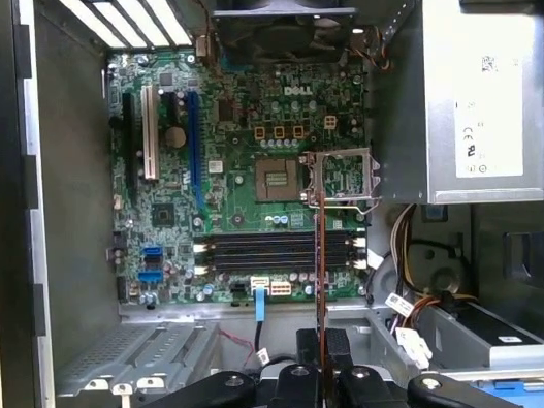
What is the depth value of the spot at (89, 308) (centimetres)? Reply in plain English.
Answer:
33.8 centimeters, roughly.
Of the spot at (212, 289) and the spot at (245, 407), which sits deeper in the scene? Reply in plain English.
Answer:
the spot at (212, 289)
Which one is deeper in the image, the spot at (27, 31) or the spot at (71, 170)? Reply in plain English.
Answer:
The spot at (71, 170) is the farther one.
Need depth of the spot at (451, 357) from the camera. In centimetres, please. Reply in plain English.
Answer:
Looks like 30.6 centimeters.
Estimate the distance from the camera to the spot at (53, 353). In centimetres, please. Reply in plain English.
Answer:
Roughly 26.1 centimeters from the viewpoint.
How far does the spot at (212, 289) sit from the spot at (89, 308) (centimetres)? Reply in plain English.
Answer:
About 10.7 centimeters, straight-line.
